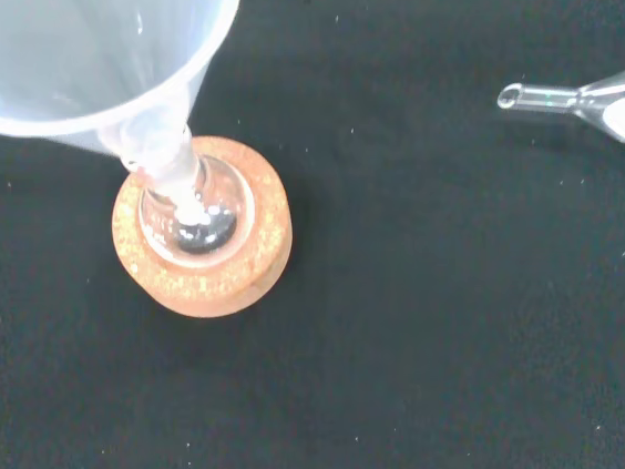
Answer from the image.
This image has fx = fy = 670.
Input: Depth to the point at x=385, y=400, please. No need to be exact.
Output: About 30 centimetres.
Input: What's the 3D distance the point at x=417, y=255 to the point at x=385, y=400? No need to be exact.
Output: About 7 centimetres.
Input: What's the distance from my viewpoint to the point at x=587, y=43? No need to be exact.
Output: About 36 centimetres.
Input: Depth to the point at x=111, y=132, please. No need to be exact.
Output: About 19 centimetres.
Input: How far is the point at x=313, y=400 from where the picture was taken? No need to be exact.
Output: About 30 centimetres.
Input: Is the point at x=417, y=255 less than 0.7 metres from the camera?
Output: Yes.
